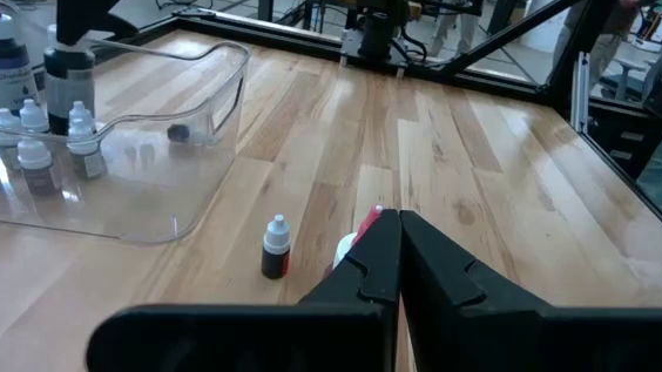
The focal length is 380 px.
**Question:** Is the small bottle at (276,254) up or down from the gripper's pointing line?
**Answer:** down

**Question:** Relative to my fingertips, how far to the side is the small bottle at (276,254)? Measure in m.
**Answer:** 0.074 m to the left

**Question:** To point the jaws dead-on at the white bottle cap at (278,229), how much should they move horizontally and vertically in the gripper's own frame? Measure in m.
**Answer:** 0.071 m to the left and 0.072 m down

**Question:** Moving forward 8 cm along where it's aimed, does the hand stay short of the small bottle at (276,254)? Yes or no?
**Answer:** yes

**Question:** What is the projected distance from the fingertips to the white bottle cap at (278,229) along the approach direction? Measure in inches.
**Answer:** about 5.0 in

